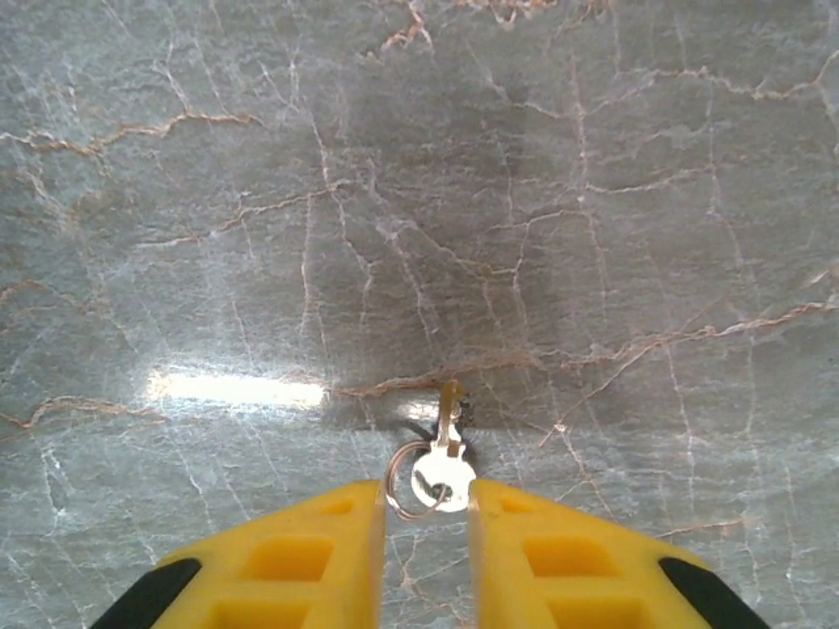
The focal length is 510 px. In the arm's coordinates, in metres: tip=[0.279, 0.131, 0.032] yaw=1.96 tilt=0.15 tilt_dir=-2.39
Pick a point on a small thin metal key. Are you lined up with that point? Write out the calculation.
Small thin metal key: at (443, 468)
Where the gripper would land: (431, 448)
Error right in the image ≈ 0.003 m
Error up in the image ≈ -0.004 m
Image right, in the arm's axes = (cos(yaw), sin(yaw)) = (cos(1.96), sin(1.96)) = (-0.379, 0.925)
Image up, in the arm's axes = (-sin(yaw), cos(yaw)) = (-0.925, -0.379)
Move = error right × image right + error up × image up = 0.003 × (-0.379, 0.925) + (-0.004) × (-0.925, -0.379) = (0.003, 0.004) m
Goal = tip + move = (0.279, 0.131) + (0.003, 0.004) = (0.282, 0.135) m
Distance to move = √(0.003² + 0.004²) = 0.005 m
Lined up (within 0.02 m)? 0.005 < 0.02, so yes
